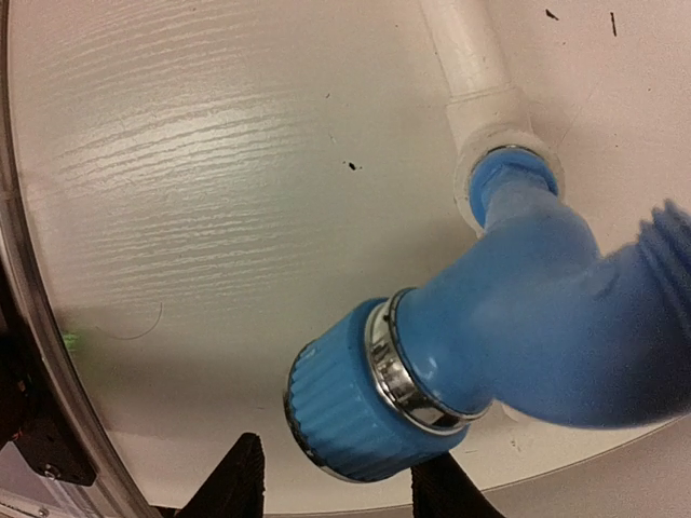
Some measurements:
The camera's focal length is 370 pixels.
Prompt: How far in the gripper's pointing direction does the white fitting at (464, 27) lie beyond the fingertips?
A) 44 inches B) 4 inches C) 20 inches D) 9 inches
Response: B

Prompt: Sideways move to line up with the white fitting at (464, 27), please.
A) left 2 inches B) right 2 inches
Response: B

Prompt: You're looking through the wrist camera. How would you move to aim straight at the blue faucet?
A) right 0 inches, then down 2 inches B) right 0 inches, then up 2 inches
Response: B

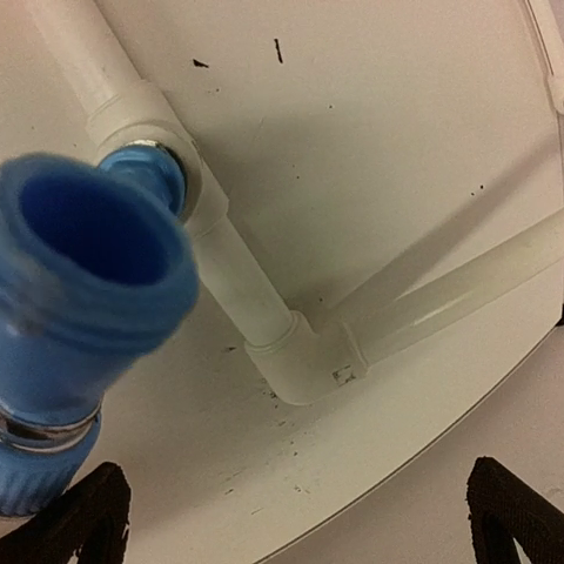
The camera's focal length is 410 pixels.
Prompt: How far in the gripper's pointing direction does the white pipe at (509, 264) lie beyond the fingertips?
A) 5 inches B) 10 inches
Response: A

Prompt: Sideways move to line up with the white pipe at (509, 264), please.
A) right 4 inches B) left 4 inches
Response: A

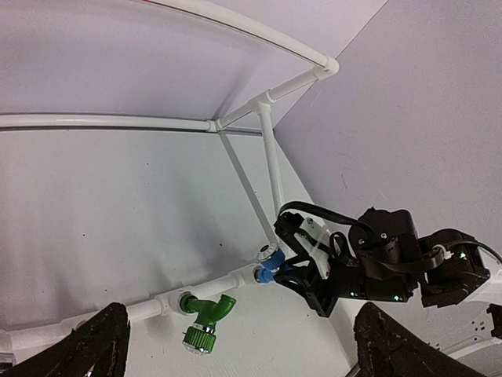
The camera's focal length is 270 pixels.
Prompt: How far in the gripper's pointing direction does the green plastic faucet lie beyond the fingertips?
A) 6 inches B) 4 inches C) 3 inches
Response: B

Prompt: Sideways move to line up with the green plastic faucet, please.
A) left 2 inches B) right 2 inches
Response: A

